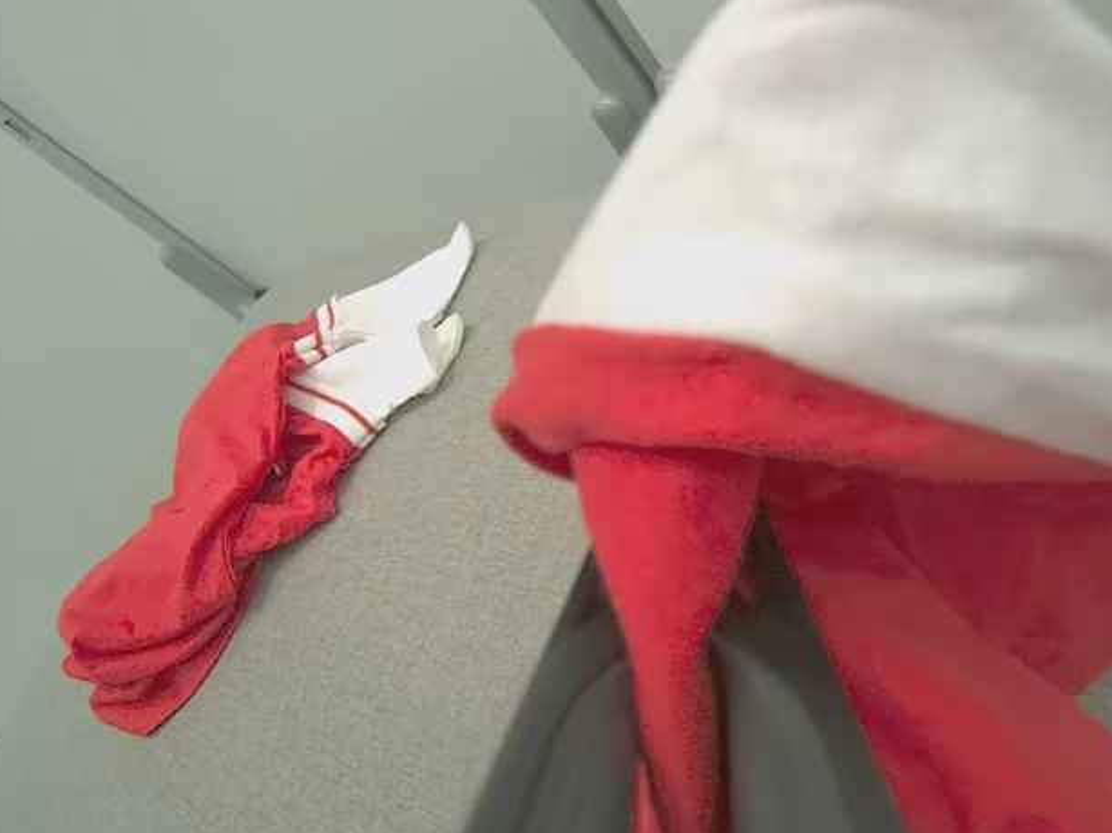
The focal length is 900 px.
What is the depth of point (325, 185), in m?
1.106
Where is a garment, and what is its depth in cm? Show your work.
Position in the image: (312, 381)
Edge pixels: (88, 681), (417, 262)
Apparent size = √((417 − 88)² + (681 − 262)²) = 533 px
Actual size ≈ 28.4 cm
Depth = focal length × actual size ÷ apparent size = 900 × 28.4 ÷ 533 = 48.0 cm
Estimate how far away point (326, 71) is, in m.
0.907
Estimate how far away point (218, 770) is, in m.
0.399
